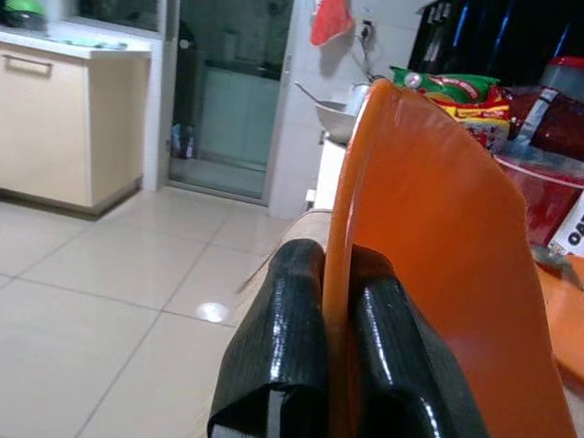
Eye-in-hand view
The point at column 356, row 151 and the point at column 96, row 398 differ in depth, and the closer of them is the point at column 356, row 151.
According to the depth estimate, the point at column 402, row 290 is 71 millimetres from the camera.
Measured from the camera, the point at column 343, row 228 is 76 millimetres away.
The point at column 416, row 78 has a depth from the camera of 623 millimetres.
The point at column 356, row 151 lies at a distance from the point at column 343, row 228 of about 18 millimetres.
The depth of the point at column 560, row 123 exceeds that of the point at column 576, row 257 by 123 millimetres.
